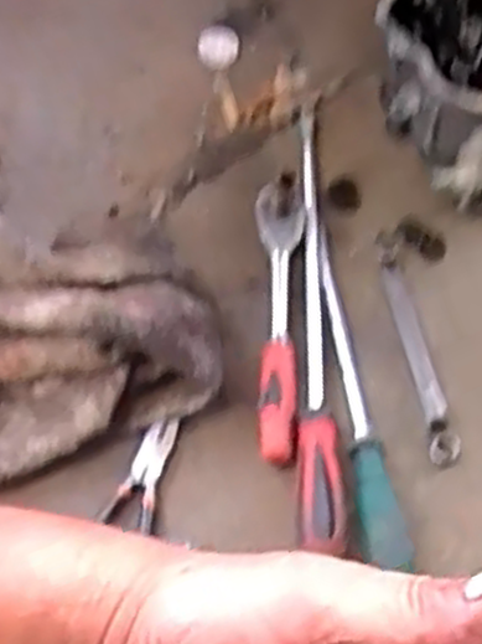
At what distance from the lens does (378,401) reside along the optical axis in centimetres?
74.1

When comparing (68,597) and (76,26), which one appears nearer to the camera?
(68,597)

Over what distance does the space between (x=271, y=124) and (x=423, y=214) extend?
165mm

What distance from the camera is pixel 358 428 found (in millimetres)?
727

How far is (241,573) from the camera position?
284 millimetres

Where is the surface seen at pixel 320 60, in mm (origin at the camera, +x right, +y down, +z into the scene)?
(75, -243, 922)

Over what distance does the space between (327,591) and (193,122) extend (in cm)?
69.4

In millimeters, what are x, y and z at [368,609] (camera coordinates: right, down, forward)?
(34, 76, 259)

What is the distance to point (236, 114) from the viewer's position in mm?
904

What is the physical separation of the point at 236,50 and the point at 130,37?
11.2 cm

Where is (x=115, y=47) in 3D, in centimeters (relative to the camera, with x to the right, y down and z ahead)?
(-10.6, -23.6, 87.6)

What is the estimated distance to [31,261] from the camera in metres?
0.73

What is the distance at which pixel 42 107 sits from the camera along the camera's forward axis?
0.87m

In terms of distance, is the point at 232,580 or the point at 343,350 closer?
the point at 232,580

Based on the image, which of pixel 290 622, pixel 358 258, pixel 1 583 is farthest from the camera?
pixel 358 258

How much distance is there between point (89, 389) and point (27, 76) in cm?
31.9

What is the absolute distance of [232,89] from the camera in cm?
92.4

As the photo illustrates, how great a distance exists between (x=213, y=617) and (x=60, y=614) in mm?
50

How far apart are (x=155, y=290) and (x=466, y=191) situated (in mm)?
271

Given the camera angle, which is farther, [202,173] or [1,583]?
[202,173]

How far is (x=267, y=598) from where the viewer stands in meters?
0.27

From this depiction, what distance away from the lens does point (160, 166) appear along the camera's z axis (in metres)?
0.90

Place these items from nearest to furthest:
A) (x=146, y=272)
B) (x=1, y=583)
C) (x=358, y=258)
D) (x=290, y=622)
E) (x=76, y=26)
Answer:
(x=290, y=622), (x=1, y=583), (x=146, y=272), (x=358, y=258), (x=76, y=26)
